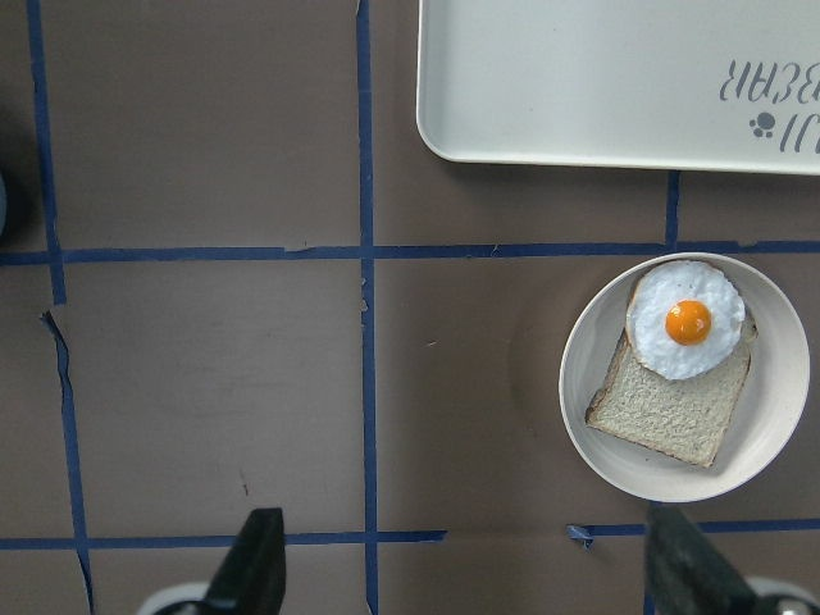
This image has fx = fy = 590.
**Do you agree or disagree: the gripper isn't to the left of the orange yolk in the wrist camera image.**
disagree

**For the orange yolk to come early in a sideways sweep across the picture, which side should the sweep start on, right or left?**
right

**Does moving the plate located at 766,413 to the image centre require decreasing its x-coordinate?**
yes

